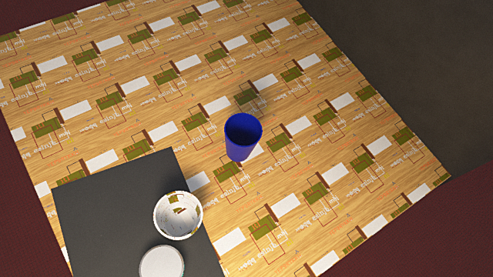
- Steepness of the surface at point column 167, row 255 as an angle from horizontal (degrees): 0 degrees
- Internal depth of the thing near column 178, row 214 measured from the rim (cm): 6.8 centimeters
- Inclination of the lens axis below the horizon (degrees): 63 degrees
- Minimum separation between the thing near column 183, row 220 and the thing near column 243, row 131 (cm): 12.9 centimeters
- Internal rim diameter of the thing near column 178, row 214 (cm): 8.8 centimeters
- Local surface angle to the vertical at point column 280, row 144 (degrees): 90 degrees
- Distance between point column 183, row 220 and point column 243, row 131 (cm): 24.0 centimeters
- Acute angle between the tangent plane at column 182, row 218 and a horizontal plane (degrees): 0 degrees
